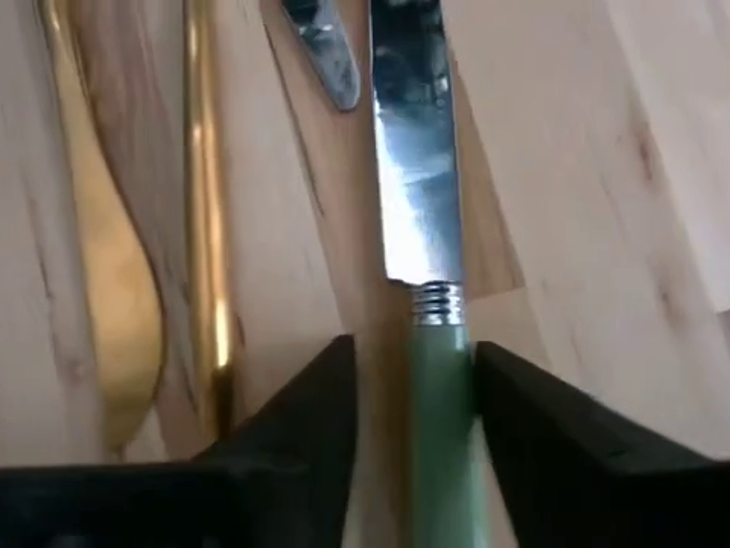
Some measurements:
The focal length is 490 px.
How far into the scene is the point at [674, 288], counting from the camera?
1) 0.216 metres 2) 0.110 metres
2) 0.110 metres
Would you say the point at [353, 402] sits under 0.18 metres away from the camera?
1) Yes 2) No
1) Yes
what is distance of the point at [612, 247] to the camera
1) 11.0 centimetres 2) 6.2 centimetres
1) 11.0 centimetres
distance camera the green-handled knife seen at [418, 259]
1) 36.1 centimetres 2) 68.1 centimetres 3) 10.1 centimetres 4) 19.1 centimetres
3) 10.1 centimetres
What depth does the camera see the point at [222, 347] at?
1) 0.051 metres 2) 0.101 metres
2) 0.101 metres
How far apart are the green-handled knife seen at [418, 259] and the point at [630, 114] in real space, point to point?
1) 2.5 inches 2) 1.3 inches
1) 2.5 inches
